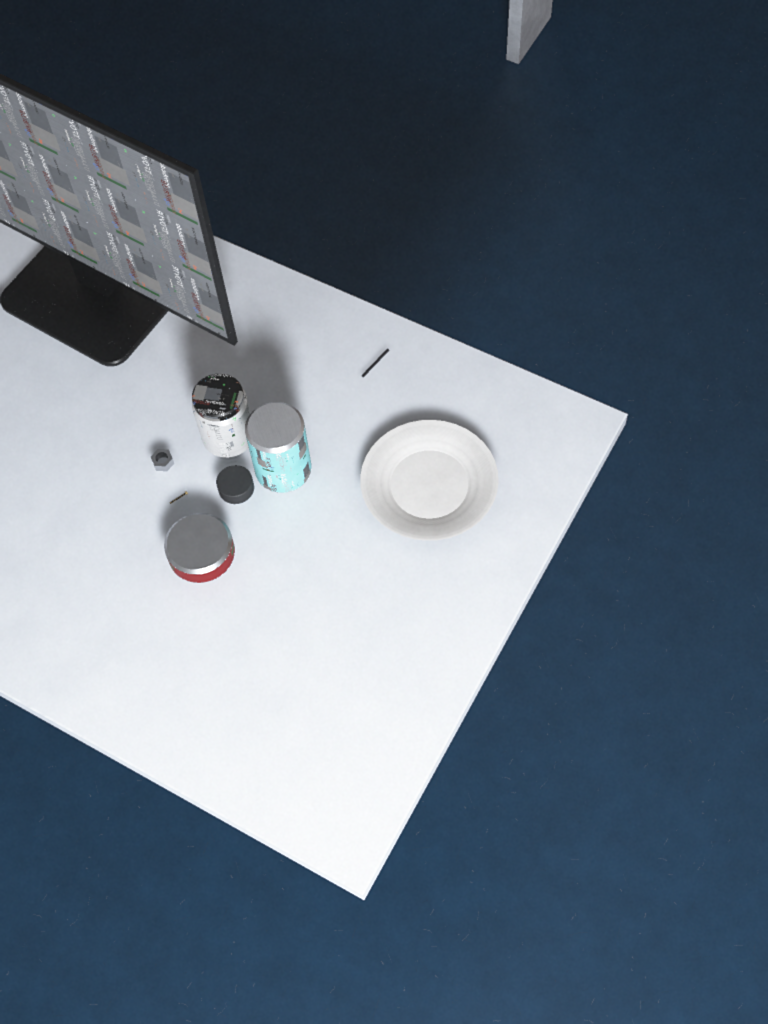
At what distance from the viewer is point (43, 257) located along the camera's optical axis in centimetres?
192.0

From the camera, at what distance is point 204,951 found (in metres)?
2.382

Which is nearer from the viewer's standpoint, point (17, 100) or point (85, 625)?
point (17, 100)

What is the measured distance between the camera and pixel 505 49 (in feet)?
11.072

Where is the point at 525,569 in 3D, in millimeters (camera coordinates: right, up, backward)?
(176, -72, -1674)

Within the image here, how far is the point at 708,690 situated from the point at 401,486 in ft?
3.602

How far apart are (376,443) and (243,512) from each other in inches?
7.63

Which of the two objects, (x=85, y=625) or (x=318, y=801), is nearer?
(x=318, y=801)

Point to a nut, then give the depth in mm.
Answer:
[159, 455], 1763 mm

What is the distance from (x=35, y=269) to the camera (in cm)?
191.0

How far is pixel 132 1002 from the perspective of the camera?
234.7 centimetres

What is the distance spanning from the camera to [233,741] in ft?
5.199

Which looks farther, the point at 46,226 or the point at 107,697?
the point at 46,226

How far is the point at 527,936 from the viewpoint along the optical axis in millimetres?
2373

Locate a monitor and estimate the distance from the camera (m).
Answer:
(103, 231), 1.700 m

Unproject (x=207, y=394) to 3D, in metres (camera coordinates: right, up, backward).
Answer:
(-0.222, 0.148, -1.689)

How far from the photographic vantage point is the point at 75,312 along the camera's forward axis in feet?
6.143

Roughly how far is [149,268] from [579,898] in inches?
54.22

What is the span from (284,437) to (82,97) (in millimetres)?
2048
